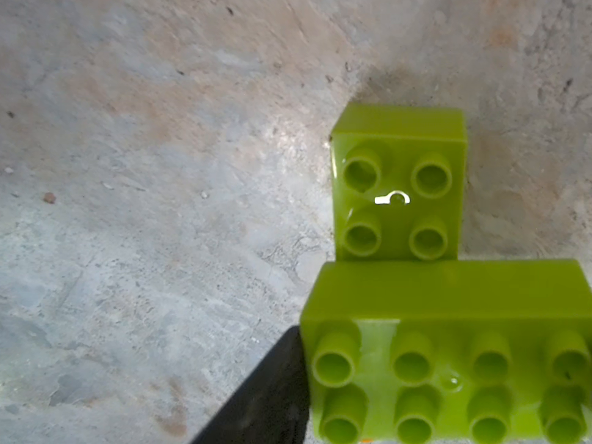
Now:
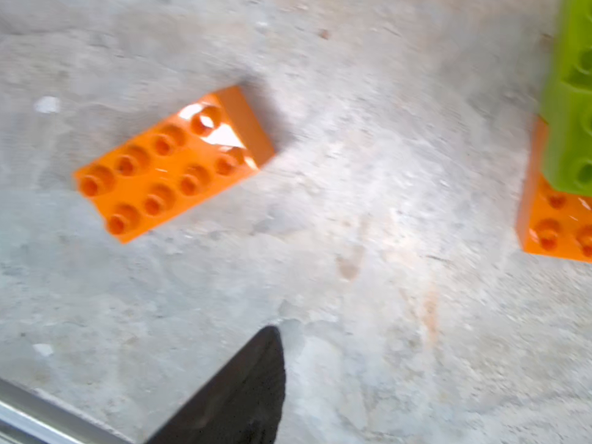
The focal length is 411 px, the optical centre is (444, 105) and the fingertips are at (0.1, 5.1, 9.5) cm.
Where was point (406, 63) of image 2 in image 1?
[165, 221]
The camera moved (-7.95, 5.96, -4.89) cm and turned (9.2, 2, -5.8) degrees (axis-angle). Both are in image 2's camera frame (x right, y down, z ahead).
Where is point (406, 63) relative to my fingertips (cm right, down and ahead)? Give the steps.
In image 1: (165, 221)
Lens distortion: small
With the camera's turn undone = (165, 221) rotated by (-9.2, -2, 5.8) degrees = (112, 267)
Parallax in x = 112 − 406 = -294 px
Pixels from centre = 112 − 444 = -332 px
Depth = (focal length × move right − pixels from centre × move ahead) / parallax = (411 × (-7.95) − (-332) × (-4.89)) / (-294) = (-3267.45 − 1623.48) / (-294) = -4890.93 / (-294) = 16.6 cm
Right of the camera = (x − centre x) × depth / focal length = (406 − 444) × 16.6 / 411 = -1.5 cm
Down from the camera = (y − centre y) × depth / focal length = (63 − 105) × 16.6 / 411 = -1.7 cm
Offset = (right, down, depth) − fingertips = (-1.5, -1.7, 16.6) − (0.1, 5.1, 9.5) = (-1.6, -6.8, 7.1) cm
Would the fingertips close on that exact spot? no
